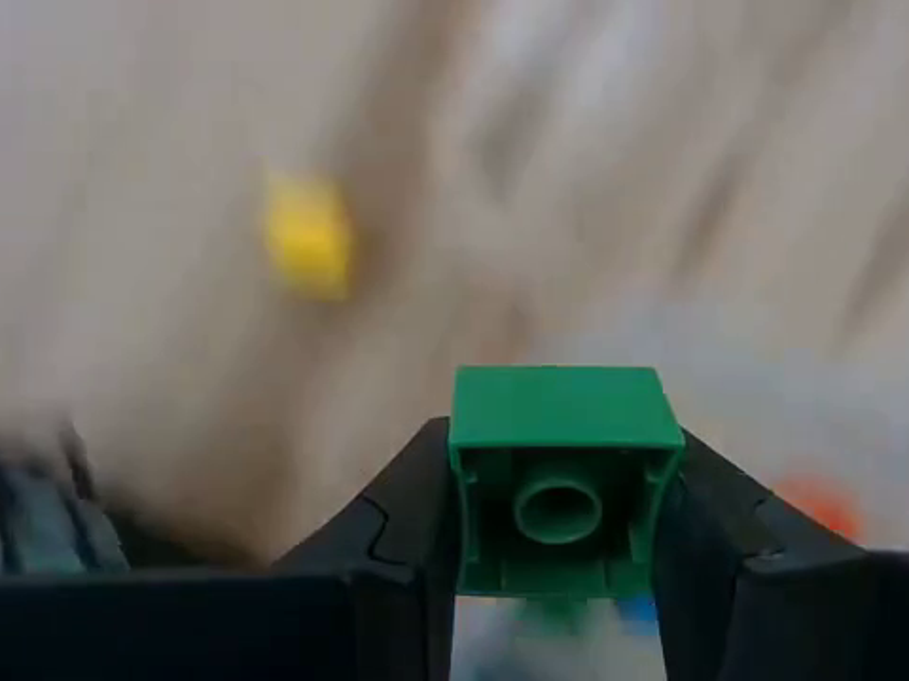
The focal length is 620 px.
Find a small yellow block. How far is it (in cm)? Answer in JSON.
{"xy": [311, 239], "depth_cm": 27.4}
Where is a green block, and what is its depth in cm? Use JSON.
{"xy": [567, 436], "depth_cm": 8.1}
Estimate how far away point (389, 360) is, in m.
0.30
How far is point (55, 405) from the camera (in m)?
0.29
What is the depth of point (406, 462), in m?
0.09
